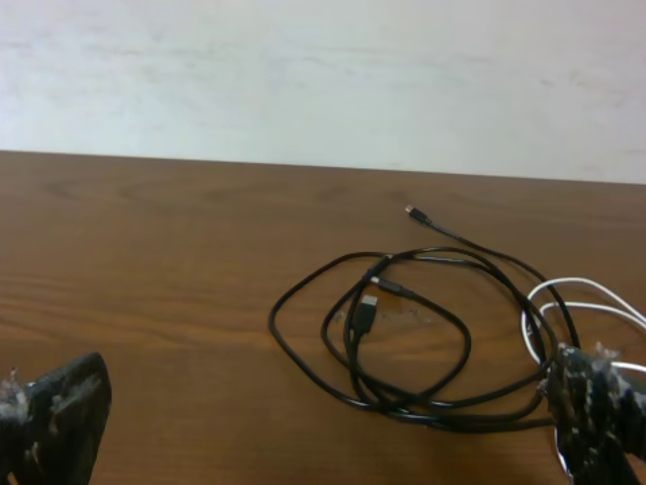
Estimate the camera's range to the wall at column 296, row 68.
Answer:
53.6 cm
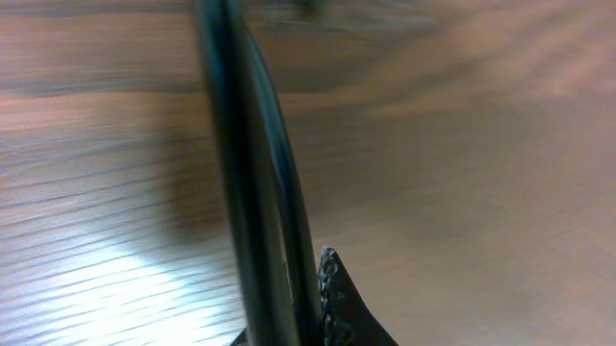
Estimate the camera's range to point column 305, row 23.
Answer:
12.9 cm
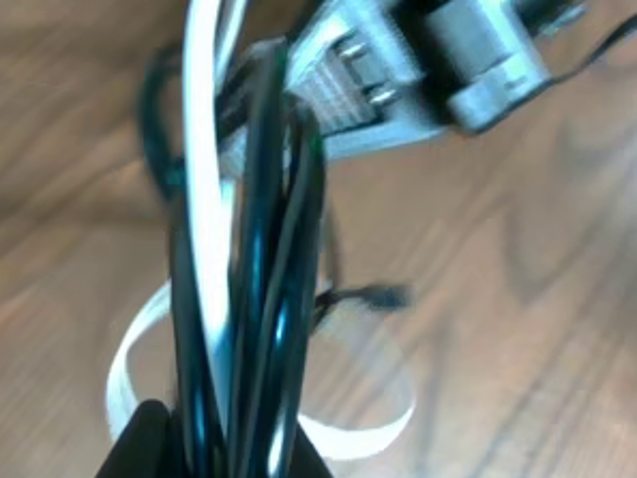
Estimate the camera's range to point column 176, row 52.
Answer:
39.0 cm
